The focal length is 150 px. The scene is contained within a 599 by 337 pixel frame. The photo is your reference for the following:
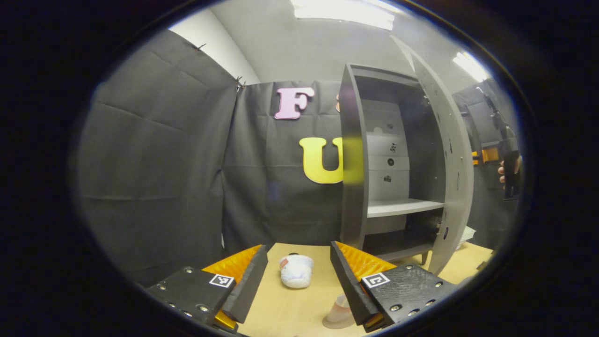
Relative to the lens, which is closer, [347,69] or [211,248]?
[347,69]

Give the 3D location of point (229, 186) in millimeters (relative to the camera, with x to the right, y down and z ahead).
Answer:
(-514, 129, 1025)

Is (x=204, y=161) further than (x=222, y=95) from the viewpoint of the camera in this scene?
No

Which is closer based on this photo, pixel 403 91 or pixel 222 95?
pixel 403 91

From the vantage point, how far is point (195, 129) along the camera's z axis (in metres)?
0.759

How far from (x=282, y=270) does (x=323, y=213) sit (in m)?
0.543

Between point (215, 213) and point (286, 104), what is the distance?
3.611 ft

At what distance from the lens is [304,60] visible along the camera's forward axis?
2.044 metres

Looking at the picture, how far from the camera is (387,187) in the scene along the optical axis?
0.701 meters

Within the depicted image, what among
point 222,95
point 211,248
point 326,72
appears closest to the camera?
point 211,248

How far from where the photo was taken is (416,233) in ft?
1.805

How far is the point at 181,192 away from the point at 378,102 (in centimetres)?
130.4

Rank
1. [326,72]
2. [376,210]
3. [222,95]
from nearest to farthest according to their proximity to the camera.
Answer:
[376,210], [222,95], [326,72]

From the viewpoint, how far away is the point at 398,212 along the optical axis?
424mm

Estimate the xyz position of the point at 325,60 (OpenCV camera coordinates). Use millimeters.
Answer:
(485, -2282, 1985)

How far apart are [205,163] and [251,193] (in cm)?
40.6

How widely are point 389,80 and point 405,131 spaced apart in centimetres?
39.7

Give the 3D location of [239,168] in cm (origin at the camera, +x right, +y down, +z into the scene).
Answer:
(-43.3, -2.1, 104.1)

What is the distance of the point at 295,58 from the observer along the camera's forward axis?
78.96 inches

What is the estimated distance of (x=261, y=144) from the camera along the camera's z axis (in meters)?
1.066

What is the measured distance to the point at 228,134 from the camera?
42.88 inches

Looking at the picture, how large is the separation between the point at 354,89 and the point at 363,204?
1.510ft

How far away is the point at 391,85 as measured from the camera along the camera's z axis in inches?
19.54
